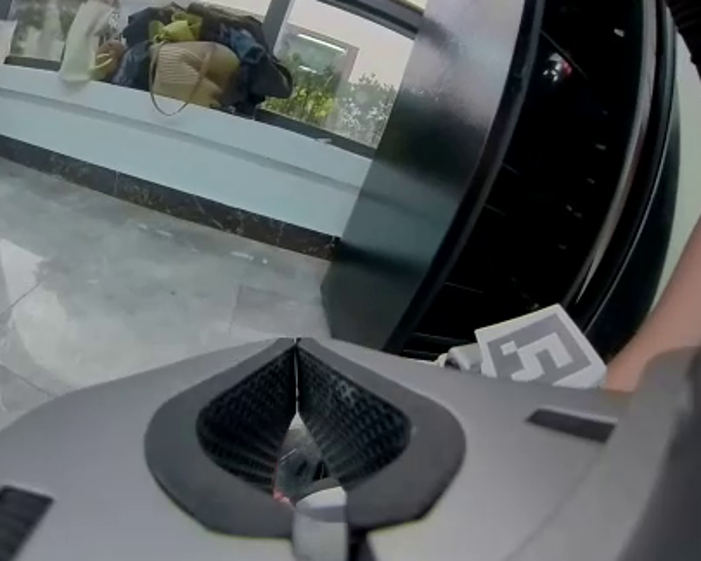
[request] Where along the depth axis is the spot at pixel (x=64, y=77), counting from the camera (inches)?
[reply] 13.2 inches.
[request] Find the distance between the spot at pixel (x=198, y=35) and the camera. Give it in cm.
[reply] That's 45.8 centimeters.
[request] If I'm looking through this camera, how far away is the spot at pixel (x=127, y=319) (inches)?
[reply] Looks like 15.2 inches.
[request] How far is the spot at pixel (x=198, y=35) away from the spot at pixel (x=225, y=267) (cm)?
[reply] Looks like 72.4 centimeters.
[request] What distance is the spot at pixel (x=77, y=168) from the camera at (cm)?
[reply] Roughly 54.8 centimeters.
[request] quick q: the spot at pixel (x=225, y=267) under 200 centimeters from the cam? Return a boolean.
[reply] True
